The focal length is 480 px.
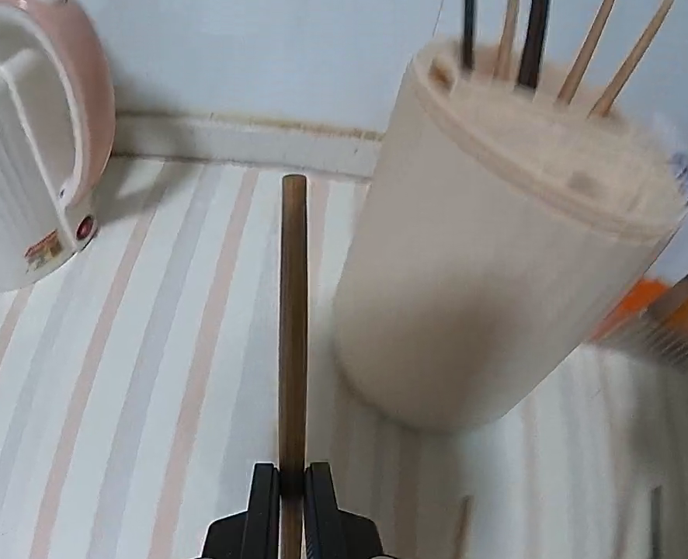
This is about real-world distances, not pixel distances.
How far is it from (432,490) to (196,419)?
0.15m

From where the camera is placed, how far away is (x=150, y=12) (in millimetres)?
301

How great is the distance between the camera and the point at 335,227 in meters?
0.37

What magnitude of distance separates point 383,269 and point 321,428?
0.11 metres

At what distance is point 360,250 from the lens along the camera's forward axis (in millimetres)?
244

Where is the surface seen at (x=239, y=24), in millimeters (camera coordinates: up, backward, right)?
(196, -315, -72)

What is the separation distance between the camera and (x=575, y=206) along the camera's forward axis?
0.498 feet

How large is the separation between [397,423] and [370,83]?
0.840ft

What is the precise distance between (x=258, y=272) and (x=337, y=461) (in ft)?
0.47

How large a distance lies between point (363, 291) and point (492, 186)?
10.4cm

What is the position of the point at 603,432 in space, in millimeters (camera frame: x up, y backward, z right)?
(-109, -308, 202)

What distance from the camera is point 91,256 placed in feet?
1.05

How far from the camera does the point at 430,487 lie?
266 millimetres

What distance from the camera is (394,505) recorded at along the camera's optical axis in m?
0.26

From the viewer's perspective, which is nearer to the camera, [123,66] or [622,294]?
[622,294]

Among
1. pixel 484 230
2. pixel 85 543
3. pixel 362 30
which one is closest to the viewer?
pixel 484 230

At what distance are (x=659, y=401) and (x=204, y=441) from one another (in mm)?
367

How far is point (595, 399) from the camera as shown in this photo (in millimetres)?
322

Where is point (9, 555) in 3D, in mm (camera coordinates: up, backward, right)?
(-157, -188, -193)

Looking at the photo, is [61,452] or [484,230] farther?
[61,452]

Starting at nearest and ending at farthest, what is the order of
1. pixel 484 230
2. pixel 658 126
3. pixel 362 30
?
pixel 484 230 < pixel 658 126 < pixel 362 30

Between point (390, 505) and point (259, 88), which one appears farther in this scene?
point (259, 88)

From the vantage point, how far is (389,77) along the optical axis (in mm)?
348
